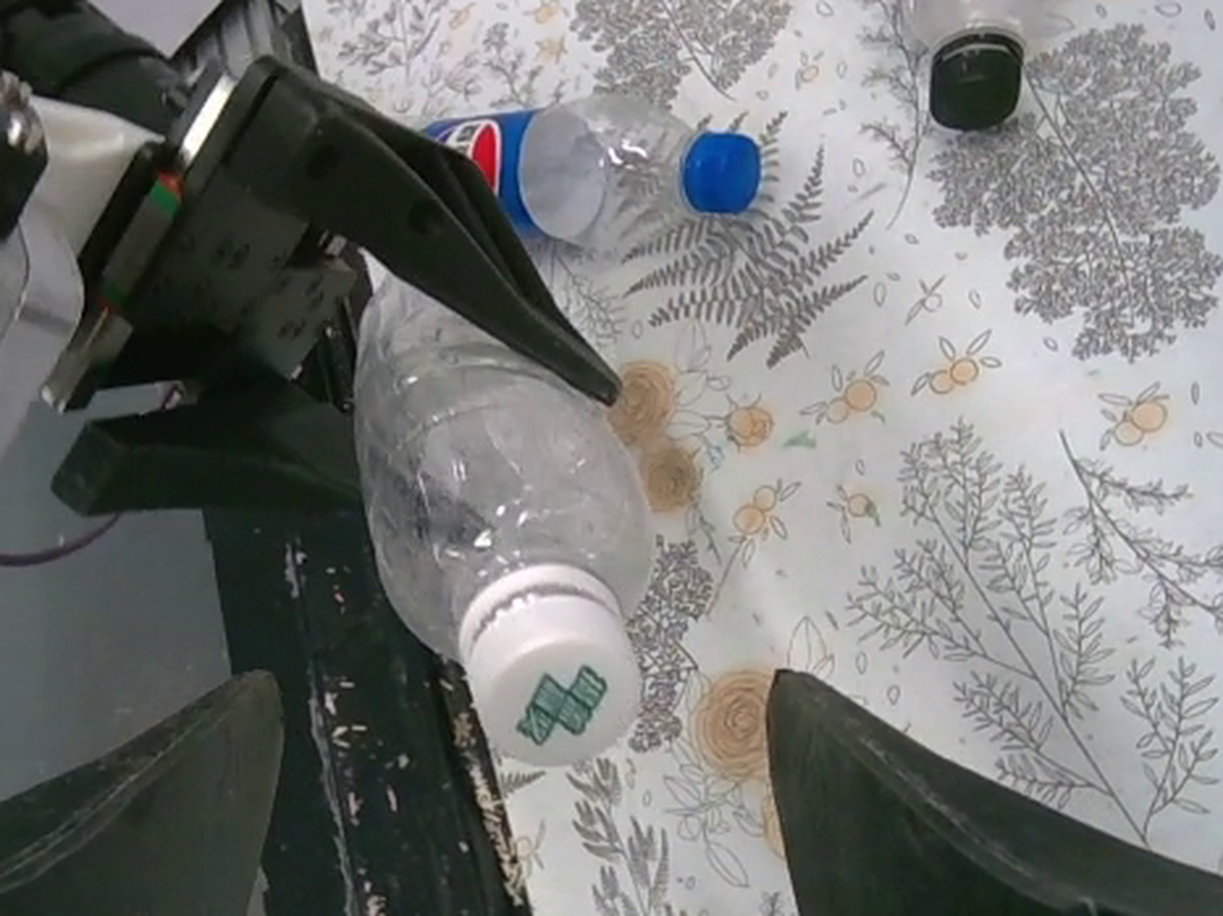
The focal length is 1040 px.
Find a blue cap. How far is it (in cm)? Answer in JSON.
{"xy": [723, 161], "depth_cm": 39.4}
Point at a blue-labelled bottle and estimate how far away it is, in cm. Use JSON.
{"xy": [599, 169], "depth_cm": 45.1}
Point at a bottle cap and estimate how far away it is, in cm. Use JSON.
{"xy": [980, 64], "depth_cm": 35.0}
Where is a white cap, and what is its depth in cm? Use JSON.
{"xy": [541, 641], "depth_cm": 17.3}
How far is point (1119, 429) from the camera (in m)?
0.33
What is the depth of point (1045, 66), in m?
0.37
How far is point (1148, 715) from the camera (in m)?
0.30
